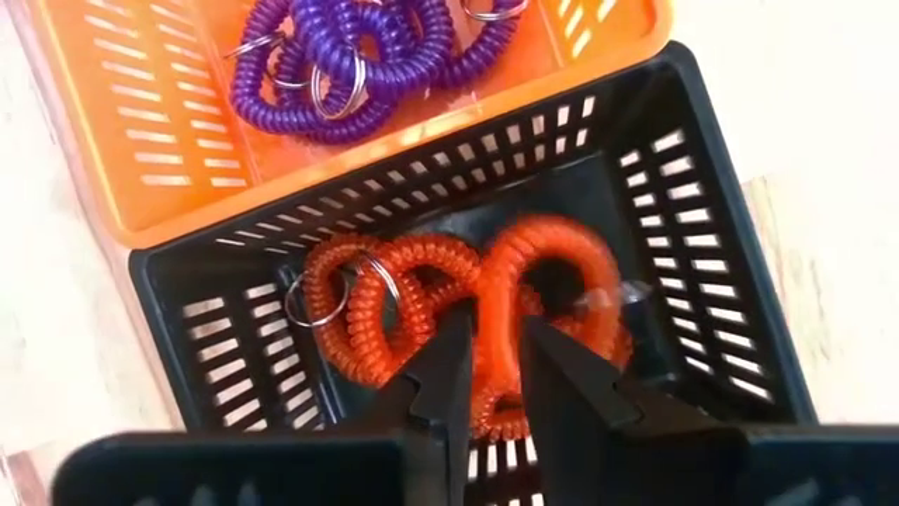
Carrying the orange bin at (183, 166) to the black bin at (607, 156) means a horizontal move to the right in the frame.
Carrying the black bin at (607, 156) to the purple spring keychain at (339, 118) means a horizontal move to the left in the frame.
